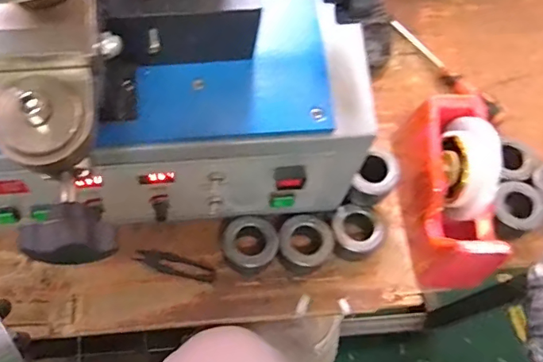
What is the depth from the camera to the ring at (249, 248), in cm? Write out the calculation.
Edges: (219, 244), (279, 244)
Physical span across the line of sight ≈ 6.8 cm
Span in the image = 279 - 219 = 60 px
Focal length ≈ 470 px
Distance from the camera = focal length × physical span / span in the image = 470 × 6.8 / 60 = 53.3 cm
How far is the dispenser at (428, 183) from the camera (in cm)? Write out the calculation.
Edges: (434, 95), (466, 288)
Physical span across the line of sight ≈ 22.0 cm
Span in the image = √((466 - 434)² + (288 - 95)²) = 196 px
Distance from the camera = focal length × physical span / span in the image = 470 × 22.0 / 196 = 52.8 cm
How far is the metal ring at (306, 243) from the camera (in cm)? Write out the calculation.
Edges: (306, 214), (306, 272)
Physical span across the line of sight ≈ 6.7 cm
Span in the image = 272 - 214 = 58 px
Distance from the camera = focal length × physical span / span in the image = 470 × 6.7 / 58 = 54.3 cm
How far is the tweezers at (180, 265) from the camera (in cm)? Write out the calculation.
Edges: (135, 256), (216, 276)
Physical span across the line of sight ≈ 9.8 cm
Span in the image = √((216 - 135)² + (276 - 256)²) = 83 px
Distance from the camera = focal length × physical span / span in the image = 470 × 9.8 / 83 = 55.5 cm
